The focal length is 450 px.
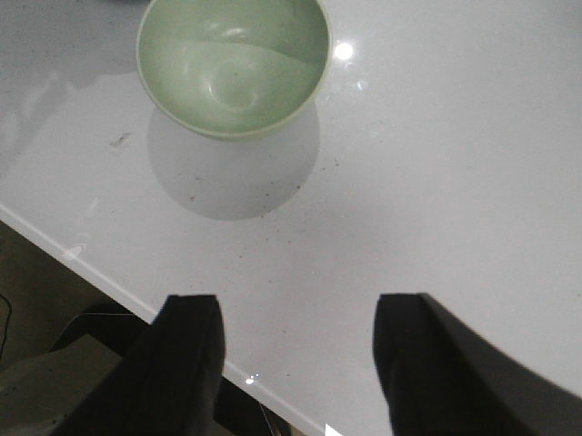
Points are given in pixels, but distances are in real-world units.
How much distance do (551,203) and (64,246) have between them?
37.0cm

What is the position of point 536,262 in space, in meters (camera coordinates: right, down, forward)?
(0.182, 0.040, 0.331)

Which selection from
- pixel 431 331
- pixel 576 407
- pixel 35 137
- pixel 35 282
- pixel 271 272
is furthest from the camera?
pixel 35 282

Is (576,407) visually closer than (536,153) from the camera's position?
Yes

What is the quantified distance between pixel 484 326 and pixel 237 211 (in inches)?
7.78

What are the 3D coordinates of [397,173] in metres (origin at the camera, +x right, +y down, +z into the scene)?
(0.085, -0.026, 0.348)

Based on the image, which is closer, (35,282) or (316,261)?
(316,261)

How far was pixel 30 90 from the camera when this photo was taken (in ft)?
1.217

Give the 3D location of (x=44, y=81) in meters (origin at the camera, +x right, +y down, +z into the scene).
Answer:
(-0.201, -0.104, 0.373)

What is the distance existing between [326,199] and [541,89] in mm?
195

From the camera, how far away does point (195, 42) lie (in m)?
0.343

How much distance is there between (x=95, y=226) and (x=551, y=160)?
353 millimetres

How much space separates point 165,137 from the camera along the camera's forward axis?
35.9cm

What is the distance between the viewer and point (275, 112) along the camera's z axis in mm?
342

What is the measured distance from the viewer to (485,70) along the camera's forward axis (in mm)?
366

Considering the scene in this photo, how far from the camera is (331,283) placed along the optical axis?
33.0 centimetres

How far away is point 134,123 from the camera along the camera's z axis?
0.362 m

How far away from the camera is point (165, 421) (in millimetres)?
74

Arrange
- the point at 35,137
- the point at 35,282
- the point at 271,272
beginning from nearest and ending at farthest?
the point at 271,272 < the point at 35,137 < the point at 35,282

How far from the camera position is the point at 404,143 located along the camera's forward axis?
354 mm

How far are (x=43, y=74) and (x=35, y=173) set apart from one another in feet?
0.282

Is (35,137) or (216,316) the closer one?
(216,316)

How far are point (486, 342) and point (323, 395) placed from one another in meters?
0.249
